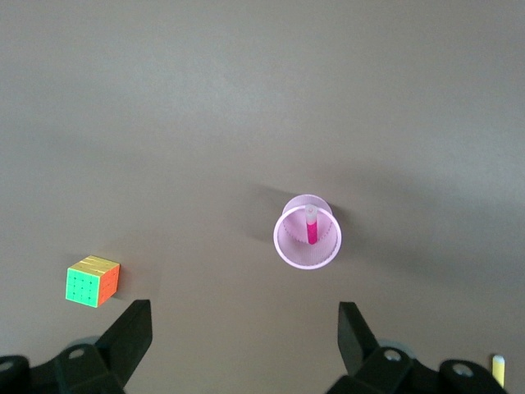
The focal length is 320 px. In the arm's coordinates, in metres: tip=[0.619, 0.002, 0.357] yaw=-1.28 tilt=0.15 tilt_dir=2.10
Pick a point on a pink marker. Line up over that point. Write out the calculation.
Pink marker: at (310, 209)
Where the gripper would land: (291, 211)
Gap right in the picture ≈ 0.031 m
Gap up in the picture ≈ 0.018 m
Picture right, in the arm's axes = (cos(yaw), sin(yaw)) = (cos(-1.28), sin(-1.28)) = (0.287, -0.958)
Picture up, in the arm's axes = (-sin(yaw), cos(yaw)) = (0.958, 0.287)
Move = gap right · picture right + gap up · picture up = 0.031 · (0.287, -0.958) + 0.018 · (0.958, 0.287) = (0.026, -0.025) m
Goal = tip + move = (0.619, 0.002) + (0.026, -0.025) = (0.645, -0.023) m
Distance to move = √(0.026² + (-0.025)²) = 0.036 m
Lined up before the move (within 0.02 m)? 0.036 ≥ 0.02, so no
